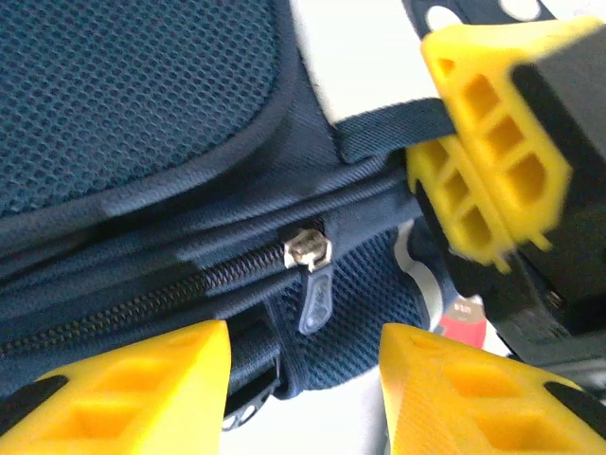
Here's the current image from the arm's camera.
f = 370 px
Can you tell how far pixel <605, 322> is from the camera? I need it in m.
Pixel <605, 322> sits about 0.075 metres away.
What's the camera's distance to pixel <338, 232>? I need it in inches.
The camera is 4.2 inches from pixel <338, 232>.
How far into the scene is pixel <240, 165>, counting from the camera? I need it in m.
0.089 metres from the camera.
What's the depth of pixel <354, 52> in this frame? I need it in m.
Roughly 0.100 metres.
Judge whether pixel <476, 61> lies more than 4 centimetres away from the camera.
Yes.
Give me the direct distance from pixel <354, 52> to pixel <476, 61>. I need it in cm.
~3.1 centimetres
